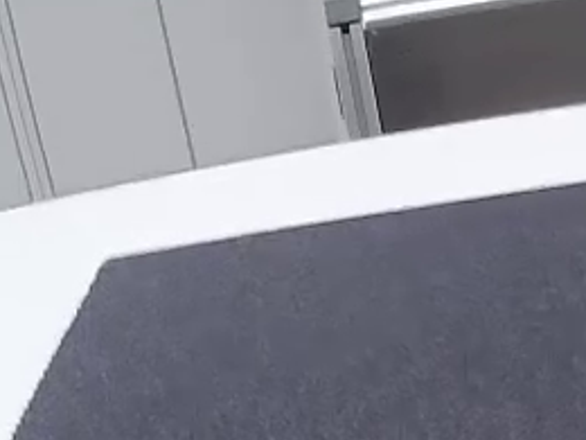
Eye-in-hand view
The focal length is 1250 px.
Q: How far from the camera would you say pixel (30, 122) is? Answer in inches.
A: 147 in
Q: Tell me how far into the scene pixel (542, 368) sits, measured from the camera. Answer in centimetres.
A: 62 cm
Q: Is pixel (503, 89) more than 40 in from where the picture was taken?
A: yes
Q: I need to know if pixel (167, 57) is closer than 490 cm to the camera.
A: yes
